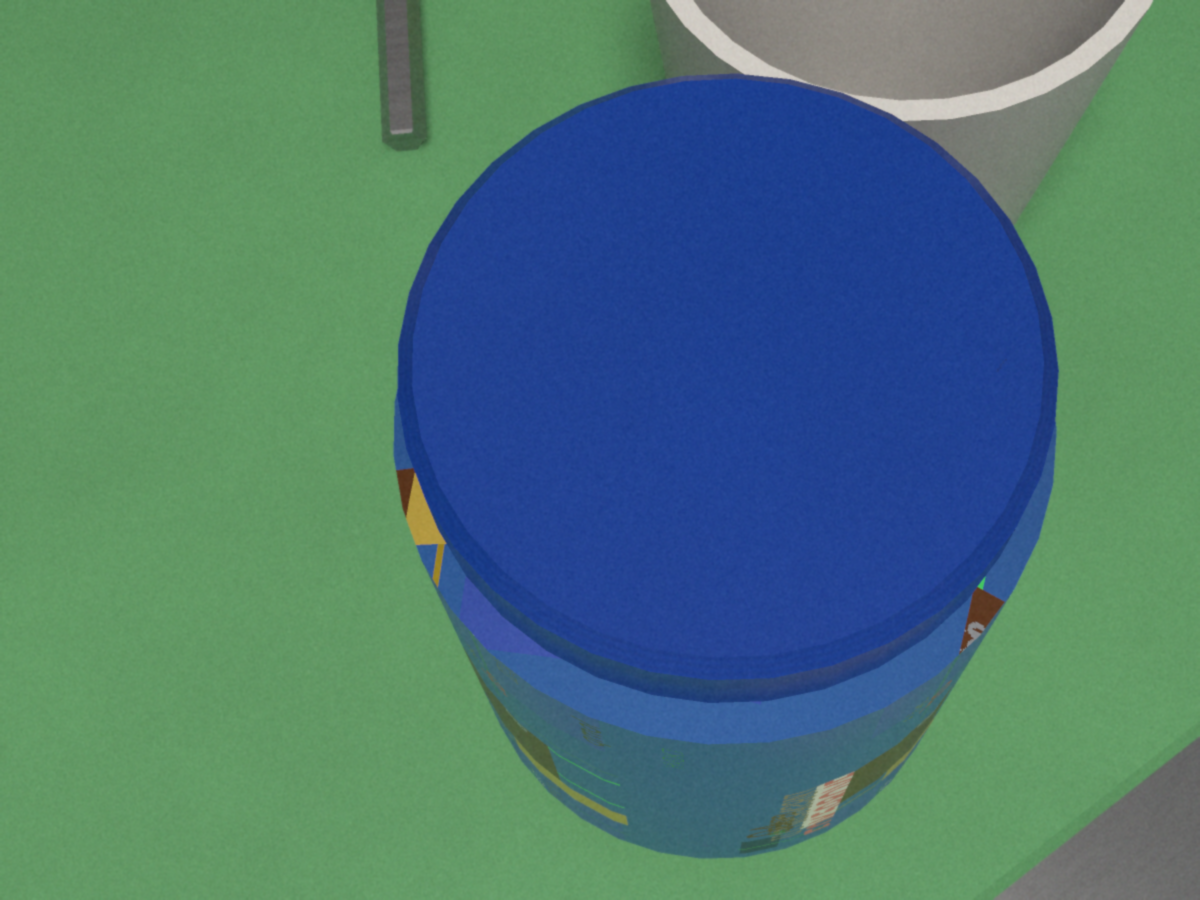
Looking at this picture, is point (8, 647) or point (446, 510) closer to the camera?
point (446, 510)

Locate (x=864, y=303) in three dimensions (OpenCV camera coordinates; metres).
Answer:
(0.030, -0.017, 0.199)

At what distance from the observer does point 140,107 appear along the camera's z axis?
355mm

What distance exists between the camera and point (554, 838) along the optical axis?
300 mm

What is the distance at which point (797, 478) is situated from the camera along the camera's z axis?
19.2 centimetres

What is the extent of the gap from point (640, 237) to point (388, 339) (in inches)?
5.46

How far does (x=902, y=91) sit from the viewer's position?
1.060ft

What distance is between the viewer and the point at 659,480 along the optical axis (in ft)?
0.632

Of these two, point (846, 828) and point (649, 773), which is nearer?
point (649, 773)

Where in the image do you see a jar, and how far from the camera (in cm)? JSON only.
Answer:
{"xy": [724, 449], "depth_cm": 19.3}

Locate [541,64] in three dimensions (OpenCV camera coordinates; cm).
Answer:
(-1.2, -7.7, 35.4)

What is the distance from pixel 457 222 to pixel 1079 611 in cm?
15.5

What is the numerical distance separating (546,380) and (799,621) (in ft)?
0.128

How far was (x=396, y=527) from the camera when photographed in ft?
1.053

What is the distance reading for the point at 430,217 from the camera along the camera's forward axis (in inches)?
13.51

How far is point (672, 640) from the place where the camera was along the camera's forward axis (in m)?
0.186

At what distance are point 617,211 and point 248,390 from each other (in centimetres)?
14.5

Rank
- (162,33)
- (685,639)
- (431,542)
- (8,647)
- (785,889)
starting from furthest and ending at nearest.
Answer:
(162,33) > (8,647) > (785,889) > (431,542) > (685,639)
